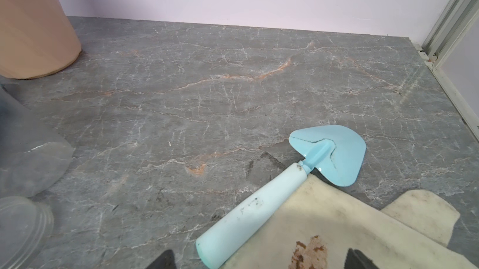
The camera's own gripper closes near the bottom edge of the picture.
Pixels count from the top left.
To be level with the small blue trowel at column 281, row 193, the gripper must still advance 69 millimeters.
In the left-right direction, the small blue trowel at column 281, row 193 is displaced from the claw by 17 millimeters to the right.
